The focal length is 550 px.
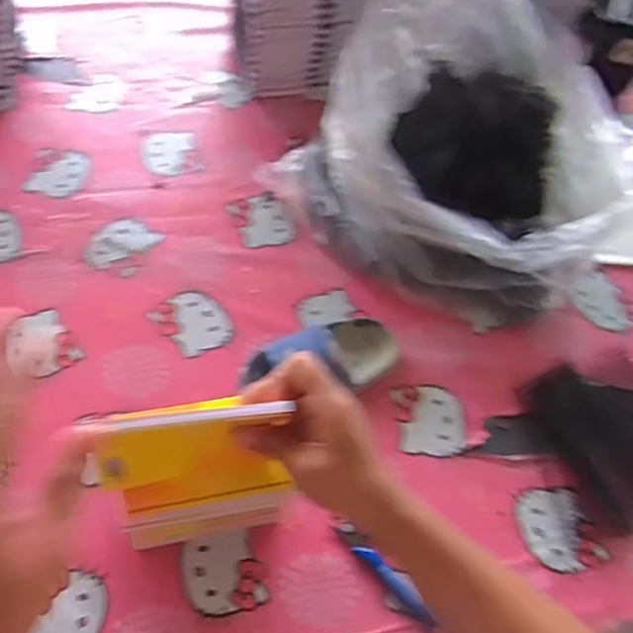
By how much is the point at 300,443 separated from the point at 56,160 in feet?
1.735

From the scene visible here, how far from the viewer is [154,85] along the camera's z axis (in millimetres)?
782

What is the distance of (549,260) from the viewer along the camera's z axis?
0.659 m

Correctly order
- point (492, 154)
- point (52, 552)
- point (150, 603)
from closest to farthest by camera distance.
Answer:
point (52, 552)
point (150, 603)
point (492, 154)

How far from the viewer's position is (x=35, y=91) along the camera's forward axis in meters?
0.728

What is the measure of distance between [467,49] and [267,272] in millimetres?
344

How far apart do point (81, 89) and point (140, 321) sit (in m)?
0.377

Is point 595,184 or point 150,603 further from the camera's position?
point 595,184

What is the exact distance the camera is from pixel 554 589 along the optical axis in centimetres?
50.6

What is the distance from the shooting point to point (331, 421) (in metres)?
0.347

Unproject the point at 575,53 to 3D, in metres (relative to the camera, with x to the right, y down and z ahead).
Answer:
(0.344, -0.355, 0.929)

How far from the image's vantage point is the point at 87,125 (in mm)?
709

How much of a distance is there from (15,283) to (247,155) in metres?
0.336

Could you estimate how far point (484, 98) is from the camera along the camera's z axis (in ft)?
2.283

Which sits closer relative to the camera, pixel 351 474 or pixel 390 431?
pixel 351 474

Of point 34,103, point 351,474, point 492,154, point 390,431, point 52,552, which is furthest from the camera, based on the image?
point 34,103

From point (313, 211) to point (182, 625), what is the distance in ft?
1.566

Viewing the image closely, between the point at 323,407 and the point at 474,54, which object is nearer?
the point at 323,407

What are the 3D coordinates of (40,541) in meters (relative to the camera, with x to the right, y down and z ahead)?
(-0.118, 0.097, 0.208)

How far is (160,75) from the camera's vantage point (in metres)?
0.805

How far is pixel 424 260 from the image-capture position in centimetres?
66.8

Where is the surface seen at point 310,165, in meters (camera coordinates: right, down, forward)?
(-0.017, -0.174, 0.706)

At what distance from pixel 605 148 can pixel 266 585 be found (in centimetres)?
59.1
